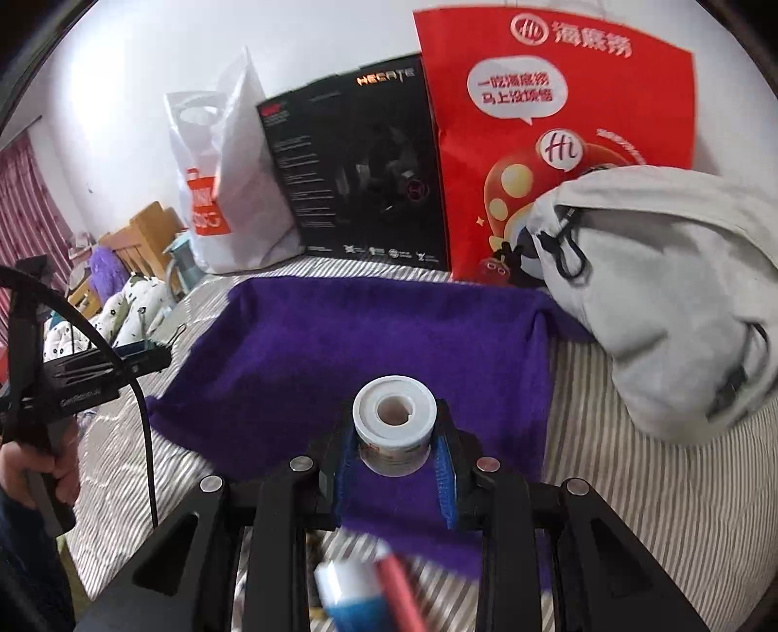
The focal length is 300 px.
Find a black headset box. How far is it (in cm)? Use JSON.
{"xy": [349, 139], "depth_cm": 25.5}
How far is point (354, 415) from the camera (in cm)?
10.1
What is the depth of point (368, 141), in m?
0.250
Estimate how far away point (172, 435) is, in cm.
20.5
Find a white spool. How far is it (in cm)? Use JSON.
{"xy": [395, 411], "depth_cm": 11.0}
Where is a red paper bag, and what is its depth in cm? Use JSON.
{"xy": [541, 97], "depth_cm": 14.4}
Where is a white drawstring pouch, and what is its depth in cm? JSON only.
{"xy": [638, 277], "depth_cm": 13.2}
